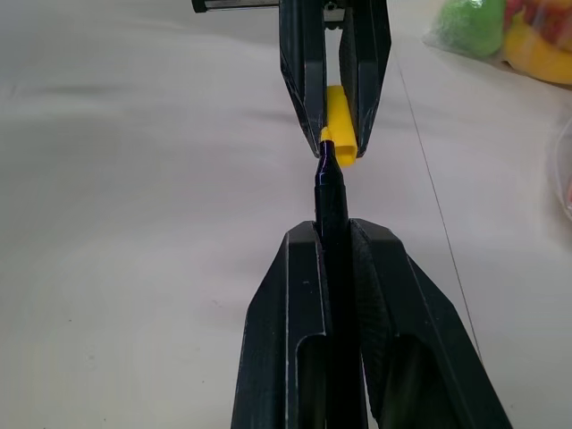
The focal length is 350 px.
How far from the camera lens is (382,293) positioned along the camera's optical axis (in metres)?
0.064

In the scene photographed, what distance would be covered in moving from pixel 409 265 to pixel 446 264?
0.232m

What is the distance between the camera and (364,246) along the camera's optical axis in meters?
0.077

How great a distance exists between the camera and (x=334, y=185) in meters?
0.099

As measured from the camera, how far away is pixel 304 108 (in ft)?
0.380

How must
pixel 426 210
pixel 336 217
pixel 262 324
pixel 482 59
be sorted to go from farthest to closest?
pixel 482 59
pixel 426 210
pixel 336 217
pixel 262 324

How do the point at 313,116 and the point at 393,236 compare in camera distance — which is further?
the point at 313,116

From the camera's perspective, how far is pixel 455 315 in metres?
0.064

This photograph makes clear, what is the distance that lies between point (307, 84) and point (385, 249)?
6.7 centimetres

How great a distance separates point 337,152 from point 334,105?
0.70 inches

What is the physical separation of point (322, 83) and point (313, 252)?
0.213ft

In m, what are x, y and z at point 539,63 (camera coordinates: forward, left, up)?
(0.422, -0.312, 0.182)

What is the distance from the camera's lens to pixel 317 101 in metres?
0.117

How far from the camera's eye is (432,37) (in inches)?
17.59

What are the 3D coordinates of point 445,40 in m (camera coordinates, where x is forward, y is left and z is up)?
(0.442, -0.208, 0.220)

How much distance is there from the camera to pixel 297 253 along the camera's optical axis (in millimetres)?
76

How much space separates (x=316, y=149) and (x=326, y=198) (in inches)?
1.08

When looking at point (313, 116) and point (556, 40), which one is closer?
point (313, 116)

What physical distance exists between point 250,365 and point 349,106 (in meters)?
0.094

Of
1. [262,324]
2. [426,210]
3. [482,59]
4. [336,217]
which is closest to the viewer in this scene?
[262,324]

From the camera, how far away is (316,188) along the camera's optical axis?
3.95 inches

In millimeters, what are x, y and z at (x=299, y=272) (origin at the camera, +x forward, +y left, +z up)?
(70, -4, -11)

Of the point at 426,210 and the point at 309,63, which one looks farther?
the point at 426,210
